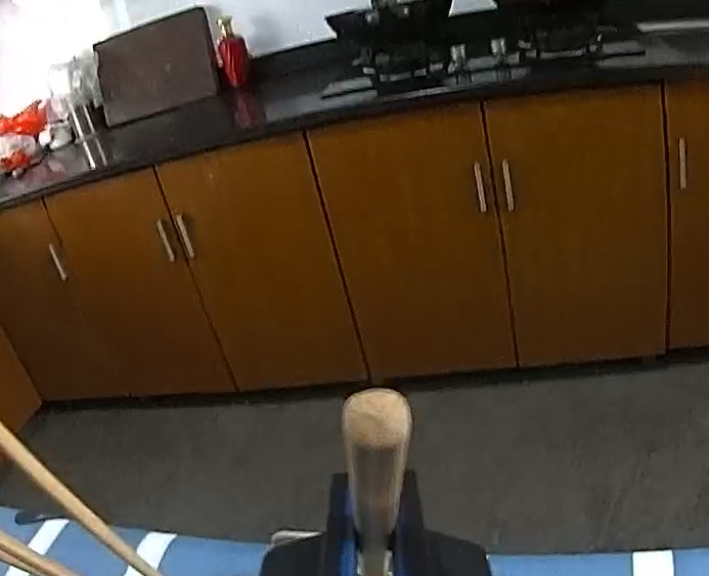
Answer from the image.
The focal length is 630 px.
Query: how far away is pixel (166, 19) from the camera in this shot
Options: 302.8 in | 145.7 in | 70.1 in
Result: 70.1 in
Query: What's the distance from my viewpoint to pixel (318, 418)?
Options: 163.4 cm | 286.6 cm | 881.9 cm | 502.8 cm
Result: 163.4 cm
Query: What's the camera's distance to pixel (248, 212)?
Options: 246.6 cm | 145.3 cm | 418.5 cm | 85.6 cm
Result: 145.3 cm
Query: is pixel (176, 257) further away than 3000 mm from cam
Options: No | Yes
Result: No
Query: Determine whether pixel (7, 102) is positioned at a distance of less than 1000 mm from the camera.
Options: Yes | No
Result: No
